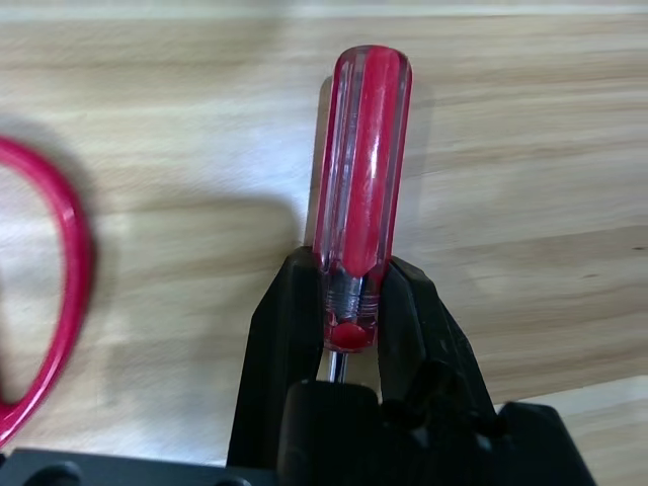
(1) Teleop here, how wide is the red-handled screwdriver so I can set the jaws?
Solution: 2.0 cm.
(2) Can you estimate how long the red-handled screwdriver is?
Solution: 8.0 cm.
